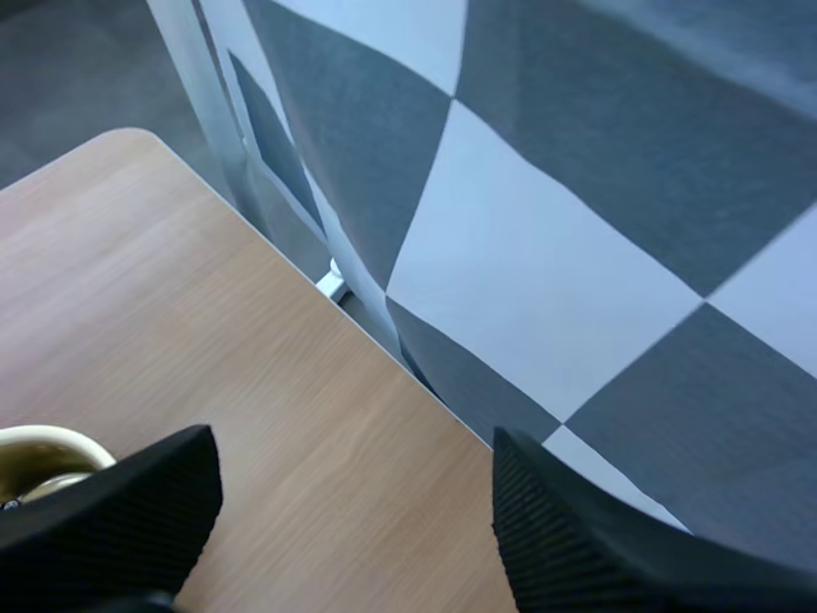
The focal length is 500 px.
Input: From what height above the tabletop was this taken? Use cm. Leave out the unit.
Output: 40.9
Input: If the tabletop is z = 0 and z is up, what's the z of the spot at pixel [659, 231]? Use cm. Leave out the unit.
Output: 24.5
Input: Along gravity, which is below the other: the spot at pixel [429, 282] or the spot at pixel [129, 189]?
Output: spot at pixel [129, 189]
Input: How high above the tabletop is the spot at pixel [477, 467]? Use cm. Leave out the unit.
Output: 0.0
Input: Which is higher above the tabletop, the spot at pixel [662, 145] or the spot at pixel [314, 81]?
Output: spot at pixel [662, 145]
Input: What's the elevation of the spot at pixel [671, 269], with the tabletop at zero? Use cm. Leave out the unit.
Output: 23.3
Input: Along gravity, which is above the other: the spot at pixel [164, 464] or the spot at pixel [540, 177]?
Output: spot at pixel [164, 464]
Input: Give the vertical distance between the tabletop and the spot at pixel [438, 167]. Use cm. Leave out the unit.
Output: 19.5
